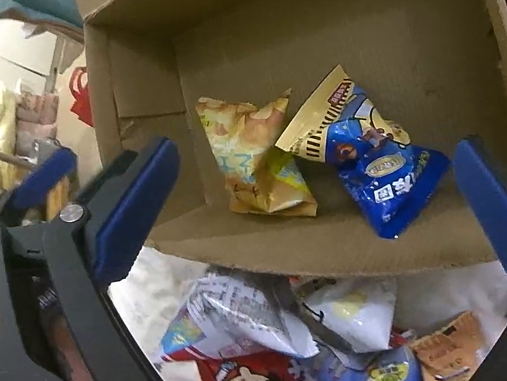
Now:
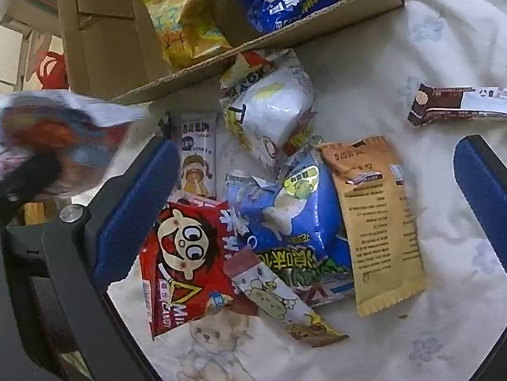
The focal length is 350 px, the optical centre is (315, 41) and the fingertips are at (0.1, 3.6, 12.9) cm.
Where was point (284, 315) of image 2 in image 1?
out of view
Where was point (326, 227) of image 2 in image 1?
out of view
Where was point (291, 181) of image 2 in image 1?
[380, 372]
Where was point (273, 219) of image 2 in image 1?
out of view
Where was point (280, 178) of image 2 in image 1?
[367, 365]
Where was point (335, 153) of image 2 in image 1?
[430, 354]
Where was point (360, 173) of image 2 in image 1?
[450, 371]
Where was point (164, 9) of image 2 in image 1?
[231, 150]
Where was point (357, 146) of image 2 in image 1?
[448, 335]
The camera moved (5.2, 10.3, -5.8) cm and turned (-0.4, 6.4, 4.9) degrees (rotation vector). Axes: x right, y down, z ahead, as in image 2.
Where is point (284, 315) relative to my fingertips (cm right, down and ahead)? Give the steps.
In image 1: out of view, so can't triangulate
Depth ~ 17.4 cm
Right of the camera ~ -2.0 cm
Down from the camera ~ 17.7 cm
From the fingertips = (right, down, depth) - fingertips = (-2.0, 17.7, 17.4) - (0.1, 3.6, 12.9) = (-2.1, 14.1, 4.5) cm
Would closing now pinch that exact spot? no
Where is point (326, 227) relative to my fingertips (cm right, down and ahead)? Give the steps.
In image 1: out of view, so can't triangulate
Depth ~ 17.5 cm
Right of the camera ~ 0.6 cm
Down from the camera ~ 10.3 cm
From the fingertips = (right, down, depth) - fingertips = (0.6, 10.3, 17.5) - (0.1, 3.6, 12.9) = (0.5, 6.7, 4.6) cm
Would closing now pinch that exact spot? no
